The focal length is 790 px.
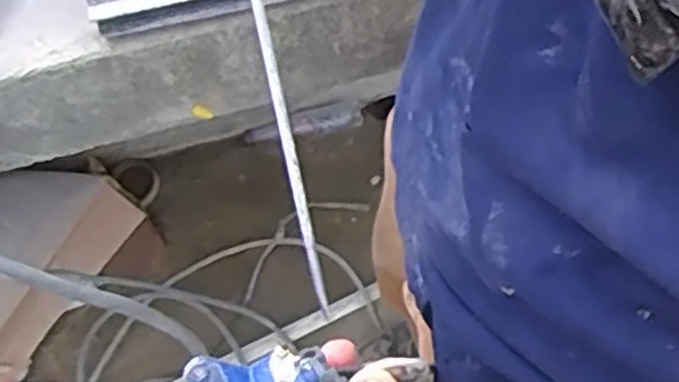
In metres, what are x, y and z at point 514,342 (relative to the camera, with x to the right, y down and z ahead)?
(0.078, 0.067, 0.350)

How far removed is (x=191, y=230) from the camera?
138.3 centimetres

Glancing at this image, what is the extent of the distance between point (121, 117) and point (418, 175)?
0.45 meters

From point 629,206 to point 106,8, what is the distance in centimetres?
51.1

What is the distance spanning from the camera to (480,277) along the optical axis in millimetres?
346

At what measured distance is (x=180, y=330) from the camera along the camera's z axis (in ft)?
2.76

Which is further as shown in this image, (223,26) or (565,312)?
(223,26)

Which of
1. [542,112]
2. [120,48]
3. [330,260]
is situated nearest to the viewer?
[542,112]

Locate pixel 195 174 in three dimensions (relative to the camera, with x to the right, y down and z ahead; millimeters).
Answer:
(-254, -32, 1437)

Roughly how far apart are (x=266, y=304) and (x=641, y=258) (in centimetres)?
107.9

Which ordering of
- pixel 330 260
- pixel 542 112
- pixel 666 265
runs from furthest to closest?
1. pixel 330 260
2. pixel 542 112
3. pixel 666 265

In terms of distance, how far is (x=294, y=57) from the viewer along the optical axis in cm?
74.3

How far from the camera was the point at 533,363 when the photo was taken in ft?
1.14

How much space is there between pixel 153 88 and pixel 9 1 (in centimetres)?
13.9

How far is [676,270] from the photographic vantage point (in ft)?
0.79

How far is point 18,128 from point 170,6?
0.623 ft

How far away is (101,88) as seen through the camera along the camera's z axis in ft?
2.34

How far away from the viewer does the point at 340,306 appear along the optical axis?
1.29 meters

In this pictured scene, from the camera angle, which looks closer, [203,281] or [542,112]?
[542,112]

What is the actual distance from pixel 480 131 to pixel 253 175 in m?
1.17

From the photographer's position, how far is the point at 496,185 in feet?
0.98

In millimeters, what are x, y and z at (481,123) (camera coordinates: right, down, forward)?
(53, -25, 292)

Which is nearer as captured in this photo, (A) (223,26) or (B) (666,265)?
(B) (666,265)
